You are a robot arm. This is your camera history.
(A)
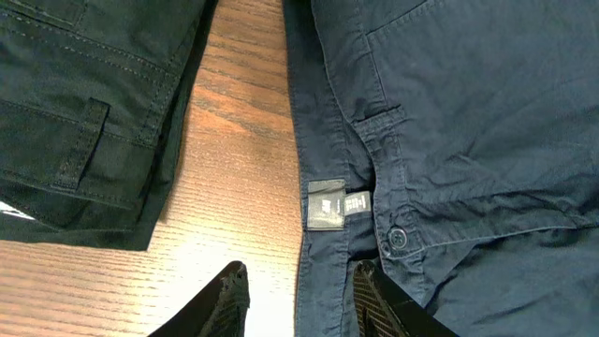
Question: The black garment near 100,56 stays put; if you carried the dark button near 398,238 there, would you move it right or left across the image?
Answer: left

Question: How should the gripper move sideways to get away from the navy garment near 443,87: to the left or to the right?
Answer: left

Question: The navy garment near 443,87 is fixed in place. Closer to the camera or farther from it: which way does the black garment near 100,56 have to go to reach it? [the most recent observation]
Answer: farther

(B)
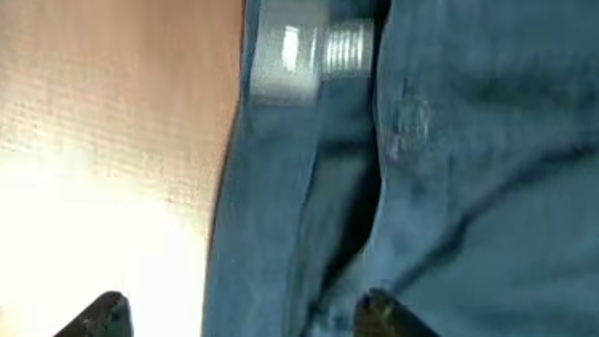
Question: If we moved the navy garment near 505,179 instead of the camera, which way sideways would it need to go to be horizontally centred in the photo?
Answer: left

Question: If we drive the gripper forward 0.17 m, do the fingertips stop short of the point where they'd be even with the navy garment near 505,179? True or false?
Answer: False

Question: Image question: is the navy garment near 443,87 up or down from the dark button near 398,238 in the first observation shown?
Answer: up

